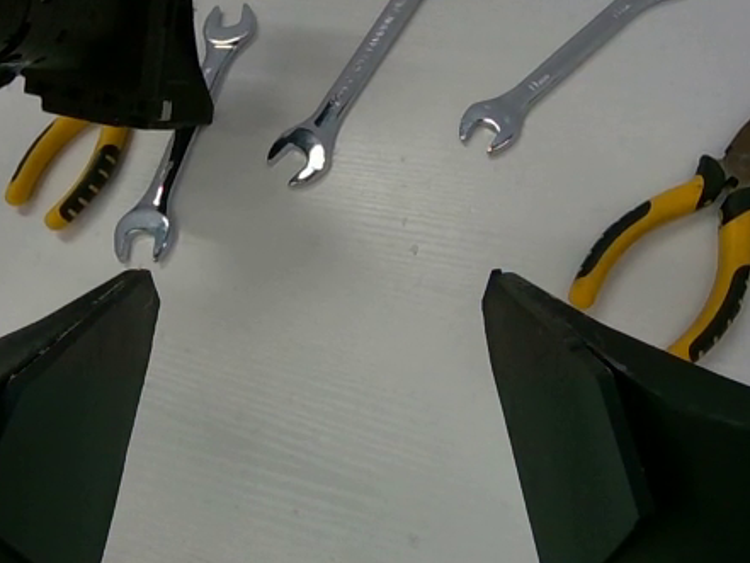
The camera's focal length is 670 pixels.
Question: If the image centre were the origin and the x-axis pointed right, would the yellow pliers seen at x=70, y=204's x value be negative or positive?
Answer: Negative.

Question: If someone said the camera shows the silver wrench seen at x=225, y=41 on the gripper's left, would you agree or disagree?
Answer: Agree.

Question: Which side edge of the image does the yellow pliers seen at x=70, y=204 manage to be nearer to than the silver wrench seen at x=225, y=41, right or left?
Answer: Left.

